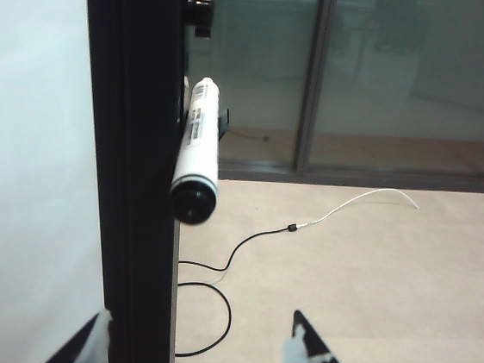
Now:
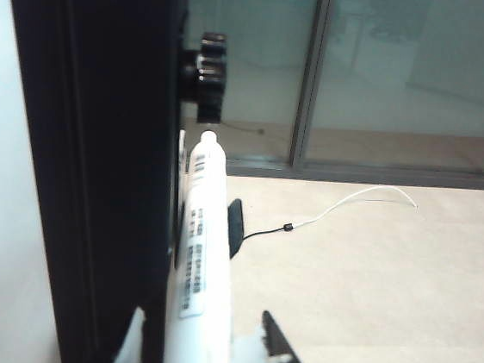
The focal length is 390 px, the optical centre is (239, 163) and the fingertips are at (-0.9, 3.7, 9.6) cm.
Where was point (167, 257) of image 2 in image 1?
[177, 127]
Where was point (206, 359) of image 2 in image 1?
[199, 163]
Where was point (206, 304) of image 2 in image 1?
[200, 142]
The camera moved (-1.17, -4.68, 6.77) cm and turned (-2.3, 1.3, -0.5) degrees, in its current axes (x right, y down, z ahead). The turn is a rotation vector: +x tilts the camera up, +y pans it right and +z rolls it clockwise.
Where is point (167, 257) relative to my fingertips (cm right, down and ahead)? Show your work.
Same point in image 1: (177, 127)
Lens distortion: small
Corrected for the turn = (177, 127) rotated by (2.3, -1.3, 0.5) degrees = (168, 110)
Disparity in y = 110 - 257 = -147 px
Pixels from centre = 110 - 163 = -53 px
Depth = (focal length * move down - pixels from centre * move ahead) / disparity = (390 * (-4.68) - (-53) * 6.77) / (-147) = (-1825.2 - (-358.81)) / (-147) = -1466.39 / (-147) = 10.0 cm
Right of the camera = (x - centre x) * depth / focal length = (167 - 239) * 10.0 / 390 = -1.8 cm
Down from the camera = (y - centre y) * depth / focal length = (257 - 163) * 10.0 / 390 = 2.4 cm
Offset = (right, down, depth) - fingertips = (-1.8, 2.4, 10.0) - (-0.9, 3.7, 9.6) = (-0.9, -1.3, 0.4) cm
Is that point where the fingertips would close? maybe
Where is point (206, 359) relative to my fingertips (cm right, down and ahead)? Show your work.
Same point in image 1: (199, 163)
Lens distortion: small
Corrected for the turn = (199, 163) rotated by (2.3, -1.3, 0.5) degrees = (190, 147)
Disparity in y = 147 - 359 = -212 px
Pixels from centre = 147 - 163 = -16 px
Depth = (focal length * move down - pixels from centre * move ahead) / disparity = (390 * (-4.68) - (-16) * 6.77) / (-212) = (-1825.2 - (-108.32)) / (-212) = -1716.88 / (-212) = 8.1 cm
Right of the camera = (x - centre x) * depth / focal length = (206 - 239) * 8.1 / 390 = -0.7 cm
Down from the camera = (y - centre y) * depth / focal length = (359 - 163) * 8.1 / 390 = 4.1 cm
Offset = (right, down, depth) - fingertips = (-0.7, 4.1, 8.1) - (-0.9, 3.7, 9.6) = (0.2, 0.4, -1.5) cm
Is that point where the fingertips would close? yes
